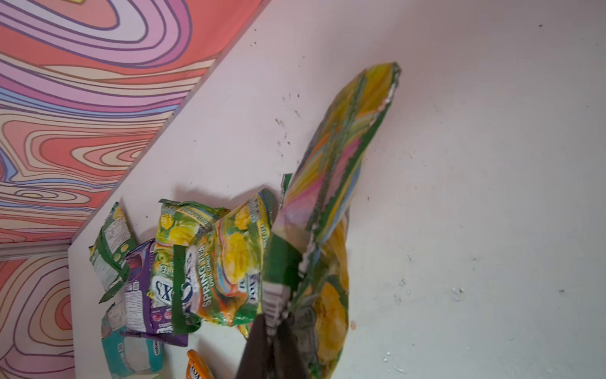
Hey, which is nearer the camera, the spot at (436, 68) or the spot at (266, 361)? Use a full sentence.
Comparing the spot at (436, 68) and the spot at (266, 361), the smaller distance from the camera belongs to the spot at (266, 361).
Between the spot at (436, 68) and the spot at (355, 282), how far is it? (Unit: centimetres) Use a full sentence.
Measured point to point, the spot at (355, 282) and the spot at (436, 68) are 20.0 centimeters apart.
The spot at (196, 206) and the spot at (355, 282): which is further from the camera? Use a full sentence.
Between the spot at (196, 206) and the spot at (355, 282), the greater distance from the camera belongs to the spot at (196, 206).
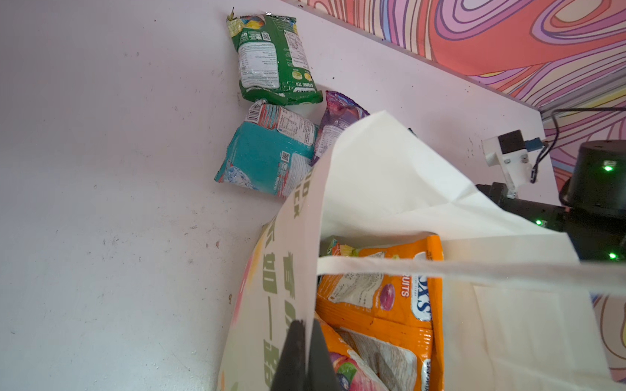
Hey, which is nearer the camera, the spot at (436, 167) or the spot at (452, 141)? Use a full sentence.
Comparing the spot at (436, 167) and the spot at (452, 141), the smaller distance from the camera belongs to the spot at (436, 167).
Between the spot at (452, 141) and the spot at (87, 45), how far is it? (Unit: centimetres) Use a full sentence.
Measured point to point, the spot at (87, 45) and the spot at (452, 141) are 63.6 centimeters apart.
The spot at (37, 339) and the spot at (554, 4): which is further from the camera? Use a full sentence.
Between the spot at (37, 339) and the spot at (554, 4), the greater distance from the camera belongs to the spot at (554, 4).
